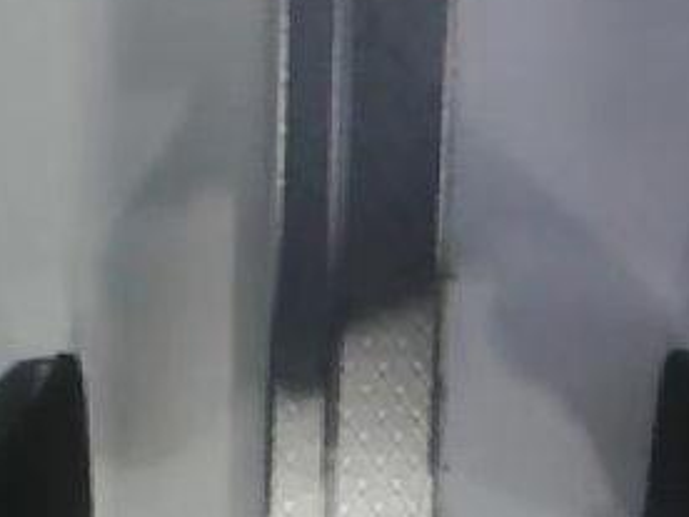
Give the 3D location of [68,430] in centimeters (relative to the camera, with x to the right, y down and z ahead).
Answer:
(-2.5, 1.5, 11.4)

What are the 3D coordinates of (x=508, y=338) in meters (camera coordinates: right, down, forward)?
(0.016, 0.008, 0.124)

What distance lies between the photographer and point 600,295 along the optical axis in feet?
0.41

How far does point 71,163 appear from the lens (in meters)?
0.12

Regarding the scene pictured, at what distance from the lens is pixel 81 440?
11.8 cm

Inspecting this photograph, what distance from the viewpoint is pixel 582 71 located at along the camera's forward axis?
11.8cm

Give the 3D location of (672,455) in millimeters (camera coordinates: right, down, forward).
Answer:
(30, 18, 114)

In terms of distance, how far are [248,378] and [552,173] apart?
0.122 ft

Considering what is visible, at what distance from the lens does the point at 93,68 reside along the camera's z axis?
0.12 meters

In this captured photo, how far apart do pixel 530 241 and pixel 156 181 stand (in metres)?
0.04

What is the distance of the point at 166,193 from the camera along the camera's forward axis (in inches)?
4.79

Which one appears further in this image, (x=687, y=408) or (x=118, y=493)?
(x=118, y=493)

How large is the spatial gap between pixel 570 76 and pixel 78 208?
0.05 meters

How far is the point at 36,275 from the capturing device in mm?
123

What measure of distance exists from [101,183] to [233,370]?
0.077 feet

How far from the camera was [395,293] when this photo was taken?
0.402ft

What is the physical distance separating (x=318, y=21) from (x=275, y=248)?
23 mm

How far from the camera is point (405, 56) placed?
0.12 m

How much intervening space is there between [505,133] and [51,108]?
0.145 ft
